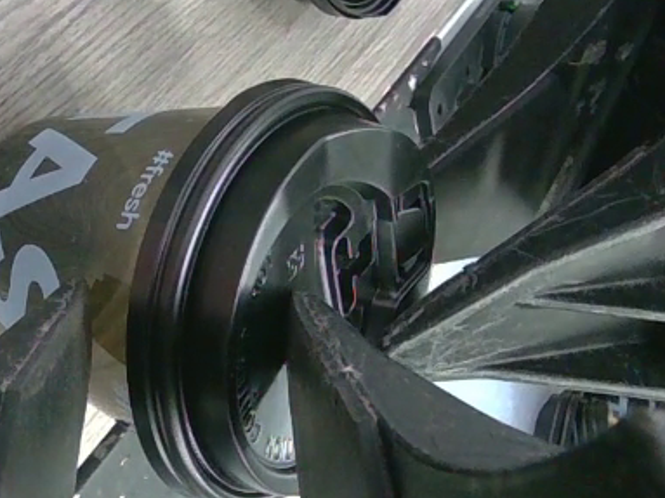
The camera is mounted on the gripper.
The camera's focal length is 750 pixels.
**Question:** Hey, which is nearer the camera, pixel (585, 84) or pixel (169, 425)? Return JSON.
**Answer:** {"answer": "pixel (169, 425)"}

**Question:** What distance separates pixel (330, 401) from pixel (169, 425)? Give it in cm. Roughly is fine. Return JSON.
**Answer:** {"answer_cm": 5}

**Question:** Roughly how far is pixel (605, 207) from pixel (335, 176) in the actual scene? Give it in cm. Roughly is fine. Return JSON.
**Answer:** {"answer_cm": 6}

**Question:** How far is pixel (605, 207) from where the picture was taken? Give it in cm. Roughly is fine. Return JSON.
**Answer:** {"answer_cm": 16}

**Question:** How distant is pixel (14, 89) from pixel (342, 151)? Give it in cm. Roughly is fine. Return JSON.
**Answer:** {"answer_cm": 10}

**Question:** Which is farther out, pixel (330, 401) or pixel (335, 176)? Return JSON.
**Answer:** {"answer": "pixel (335, 176)"}

**Question:** depth of pixel (14, 89)
Give it in cm. Roughly is fine. Return JSON.
**Answer:** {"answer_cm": 19}

**Question:** Need depth of pixel (342, 151) from the camera. Give it in cm. Roughly is fine. Return JSON.
**Answer:** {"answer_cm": 14}

